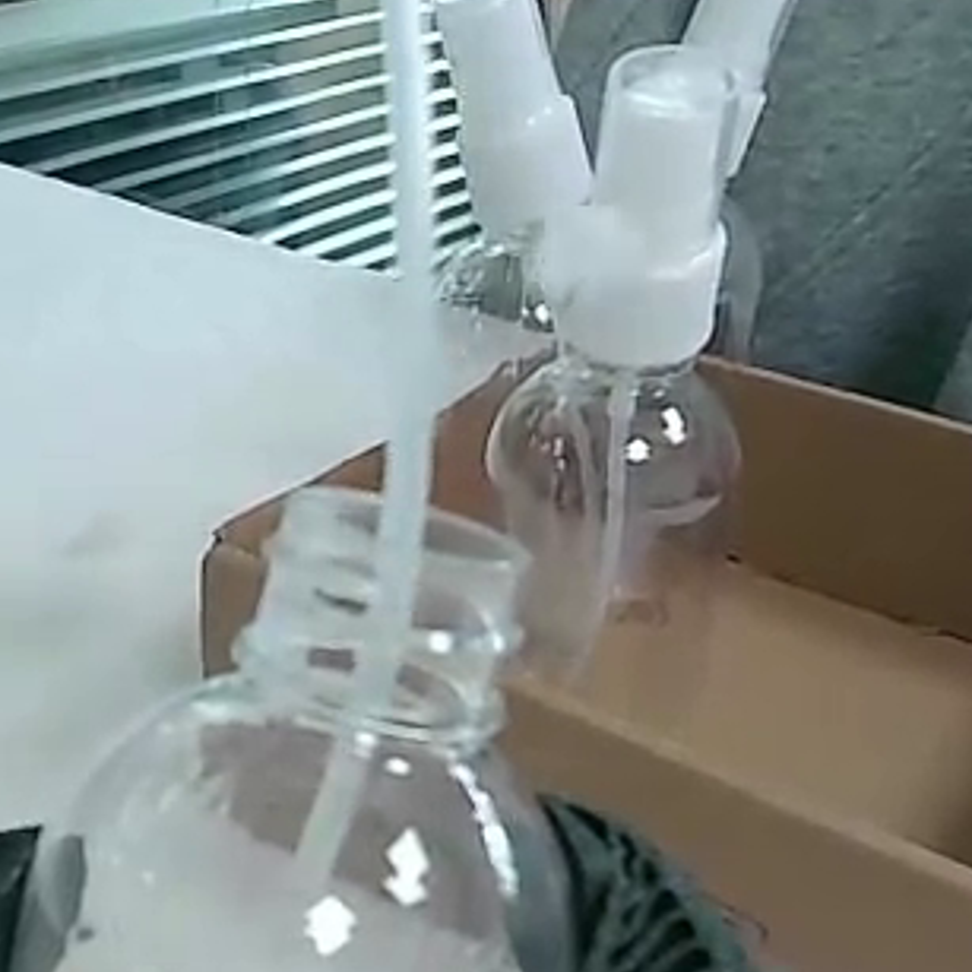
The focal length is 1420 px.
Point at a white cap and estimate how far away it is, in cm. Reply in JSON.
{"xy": [520, 128], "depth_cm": 25.7}
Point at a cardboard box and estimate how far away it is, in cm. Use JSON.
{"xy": [964, 612], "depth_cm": 33.5}
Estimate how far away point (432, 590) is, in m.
0.12
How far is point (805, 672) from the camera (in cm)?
32.8
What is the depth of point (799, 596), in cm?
35.7
